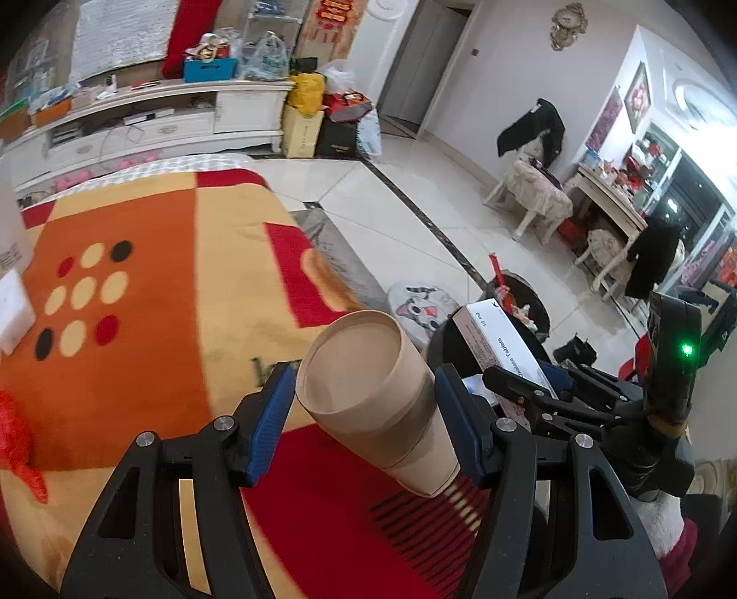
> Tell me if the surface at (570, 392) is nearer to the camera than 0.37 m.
Yes
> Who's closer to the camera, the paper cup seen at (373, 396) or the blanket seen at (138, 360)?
The paper cup
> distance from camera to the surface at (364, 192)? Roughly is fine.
1.5 m
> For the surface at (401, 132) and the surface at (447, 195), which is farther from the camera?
The surface at (401, 132)
